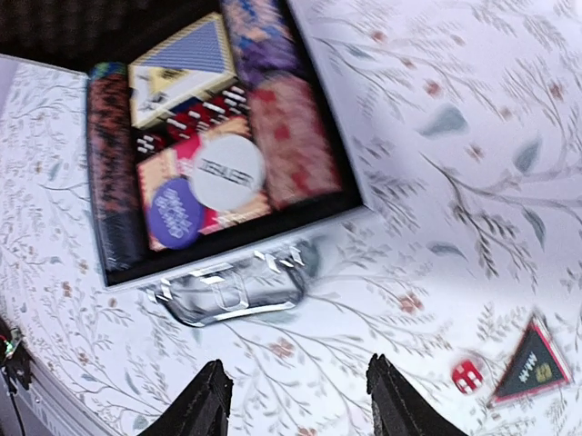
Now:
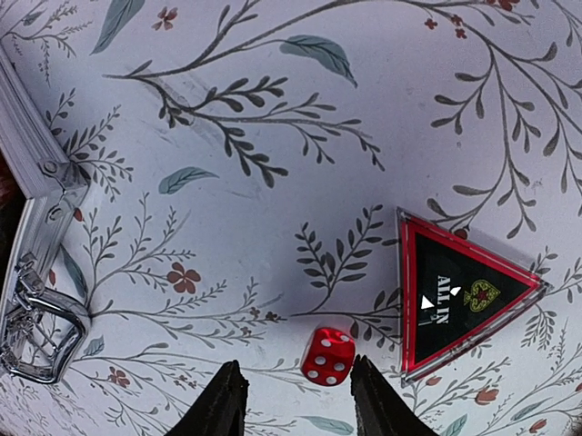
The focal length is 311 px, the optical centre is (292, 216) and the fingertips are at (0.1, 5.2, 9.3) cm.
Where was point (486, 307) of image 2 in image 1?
[542, 380]
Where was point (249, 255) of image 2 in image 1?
[457, 306]
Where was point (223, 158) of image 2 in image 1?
[473, 251]
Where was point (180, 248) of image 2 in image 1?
[421, 286]
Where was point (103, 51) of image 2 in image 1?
[427, 138]
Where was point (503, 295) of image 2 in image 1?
[552, 377]
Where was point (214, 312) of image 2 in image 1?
[414, 330]
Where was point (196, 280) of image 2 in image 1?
[419, 308]
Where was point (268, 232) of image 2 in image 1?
[473, 298]
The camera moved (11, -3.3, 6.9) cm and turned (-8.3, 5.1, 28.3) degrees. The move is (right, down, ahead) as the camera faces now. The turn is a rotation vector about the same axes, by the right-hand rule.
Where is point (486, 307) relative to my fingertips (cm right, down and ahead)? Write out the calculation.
In image 1: (542, 380)
Lens distortion: noticeable, but triangulation still works here
With the camera's turn undone = (542, 380) rotated by (8.3, -5.1, -28.3) degrees = (525, 204)
Disparity in y = 204 - 307 = -103 px
Pixels from centre = 204 - 216 = -12 px
Depth = (focal length · move down - pixels from centre · move ahead) / disparity = (311 · (-3.3) - (-12) · 6.9) / (-103) = (-1026.3 - (-82.8)) / (-103) = -943.5 / (-103) = 9.2 cm
Right of the camera ≈ 6.9 cm
Down from the camera ≈ 3.2 cm
From the fingertips = (right, down, depth) - fingertips = (6.9, 3.2, 9.2) - (0.1, 5.2, 9.3) = (6.8, -2.0, -0.1) cm
Would the fingertips close on that exact spot? no
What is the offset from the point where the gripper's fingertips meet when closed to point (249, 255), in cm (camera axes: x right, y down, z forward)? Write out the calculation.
In image 1: (457, 306)
Lens distortion: too large to triangulate
Depth ≈ 10.9 cm
Right of the camera = (x - centre x) · depth / focal length = (249 - 292) · 10.9 / 311 = -1.5 cm
Down from the camera = (y - centre y) · depth / focal length = (255 - 216) · 10.9 / 311 = 1.4 cm
From the fingertips = (right, down, depth) - fingertips = (-1.5, 1.4, 10.9) - (0.1, 5.2, 9.3) = (-1.6, -3.8, 1.6) cm
Would the fingertips close on that exact spot? no
